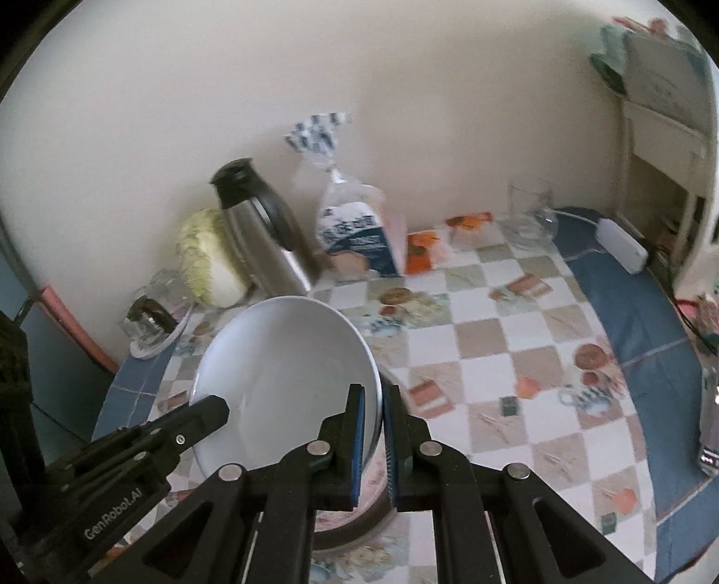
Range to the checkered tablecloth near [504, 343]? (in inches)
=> 13.2 in
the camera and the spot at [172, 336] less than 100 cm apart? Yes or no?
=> yes
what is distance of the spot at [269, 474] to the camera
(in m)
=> 0.068 m
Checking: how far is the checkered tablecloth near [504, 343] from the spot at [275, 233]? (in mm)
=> 360 mm
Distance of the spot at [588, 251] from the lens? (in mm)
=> 389 mm
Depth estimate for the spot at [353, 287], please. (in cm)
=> 50.5 cm
